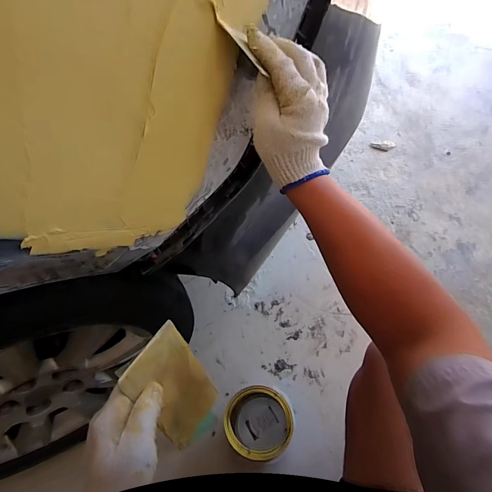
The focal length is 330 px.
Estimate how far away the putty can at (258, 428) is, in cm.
80.4
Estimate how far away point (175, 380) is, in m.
0.405
